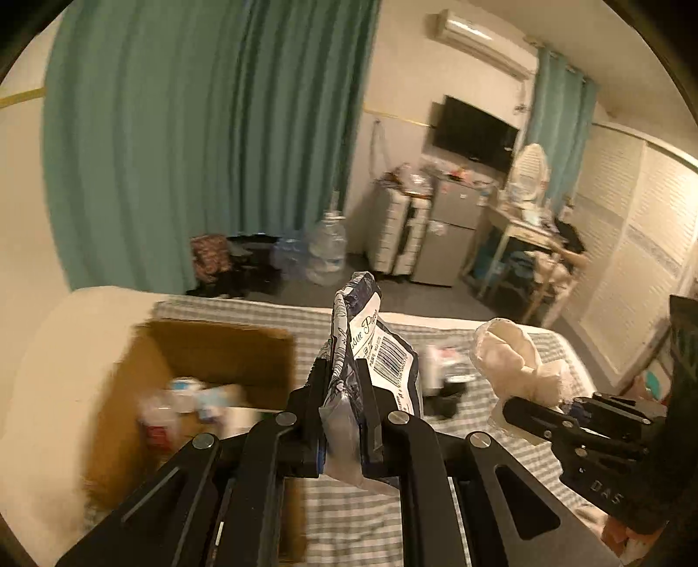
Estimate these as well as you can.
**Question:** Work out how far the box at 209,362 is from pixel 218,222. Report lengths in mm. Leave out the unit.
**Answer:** 1672

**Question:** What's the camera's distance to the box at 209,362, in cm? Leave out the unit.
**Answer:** 35.9

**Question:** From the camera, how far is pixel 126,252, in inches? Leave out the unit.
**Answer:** 28.7

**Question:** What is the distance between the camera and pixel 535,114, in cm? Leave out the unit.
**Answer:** 133.2

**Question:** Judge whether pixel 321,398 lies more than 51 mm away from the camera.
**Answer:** Yes.

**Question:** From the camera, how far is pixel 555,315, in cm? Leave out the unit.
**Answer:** 141.5

